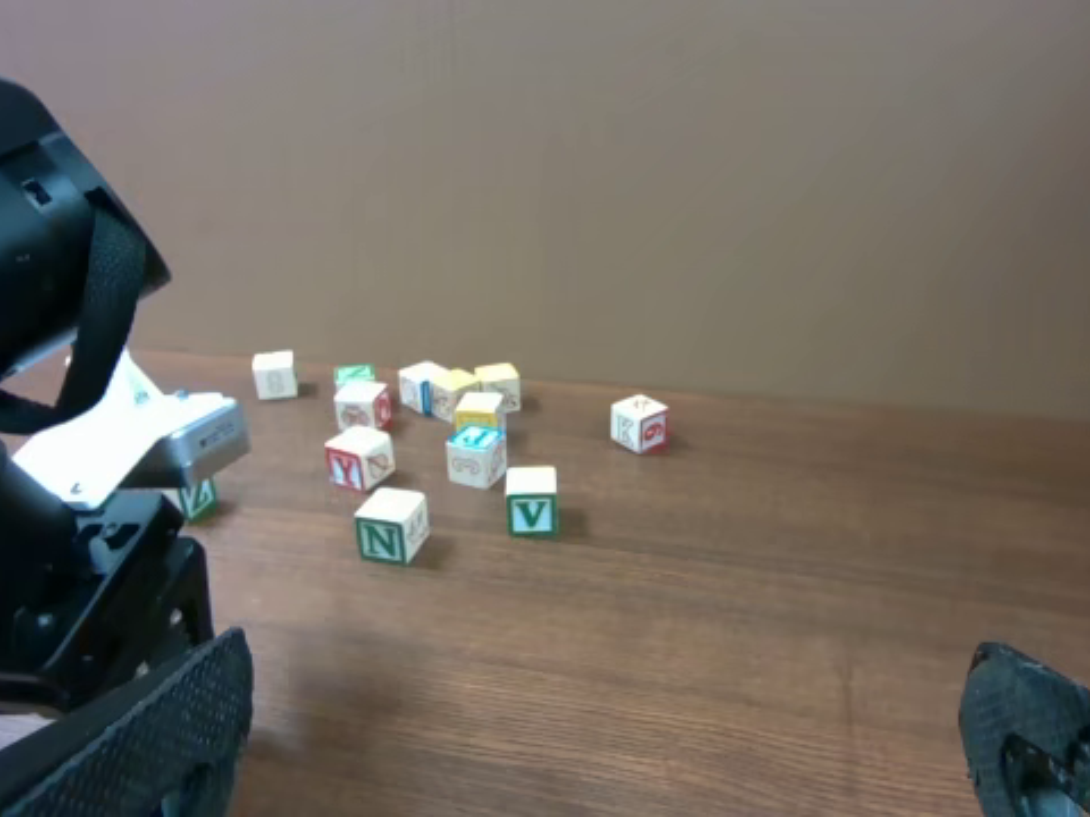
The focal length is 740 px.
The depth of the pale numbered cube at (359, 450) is nineteen inches.
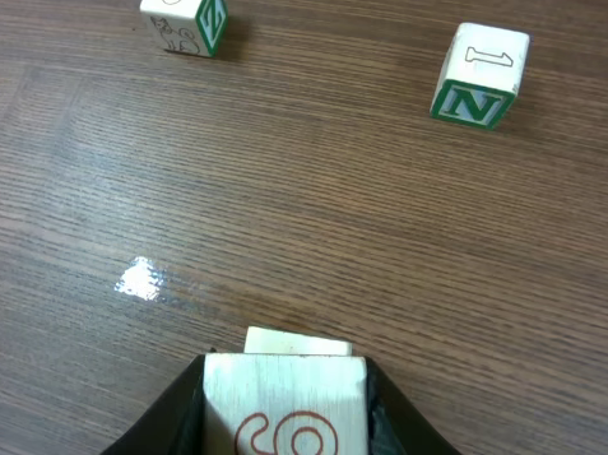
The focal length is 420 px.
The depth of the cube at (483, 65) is seven inches.
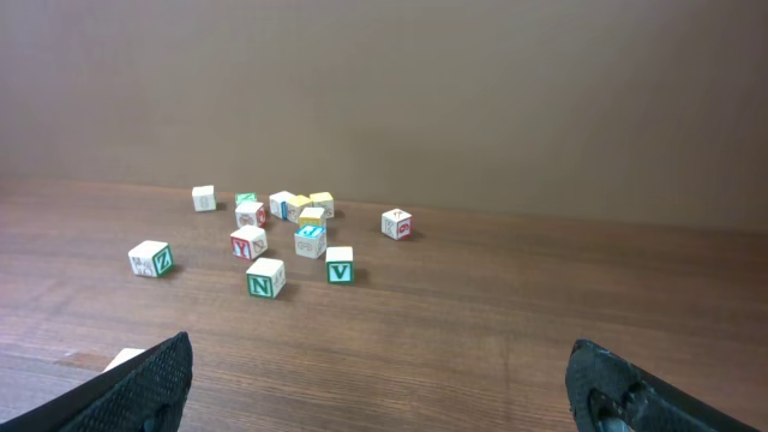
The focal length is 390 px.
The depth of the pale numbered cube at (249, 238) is nineteen inches.
